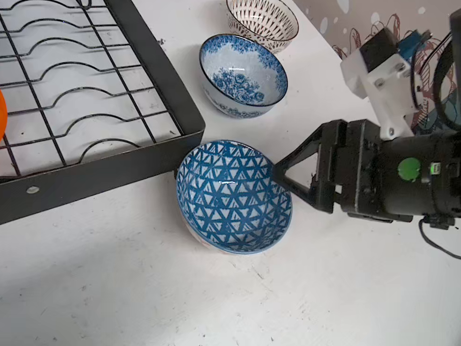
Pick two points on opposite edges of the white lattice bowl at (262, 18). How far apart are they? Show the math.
Physical span ≈ 11.7 cm
Opposite edges: (226, 0), (296, 35)
Apparent span = √((296 - 226)² + (35 - 0)²) = 78 px
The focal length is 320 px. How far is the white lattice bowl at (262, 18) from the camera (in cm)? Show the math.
Depth = focal length · physical span / apparent span = 320 · 11.7 / 78 = 48.0 cm
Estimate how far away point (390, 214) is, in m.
0.251
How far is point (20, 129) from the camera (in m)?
0.306
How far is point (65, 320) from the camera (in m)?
0.259
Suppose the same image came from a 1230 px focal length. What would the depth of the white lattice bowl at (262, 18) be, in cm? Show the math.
Depth = focal length · physical span / apparent span = 1230 · 11.7 / 78 = 184.5 cm
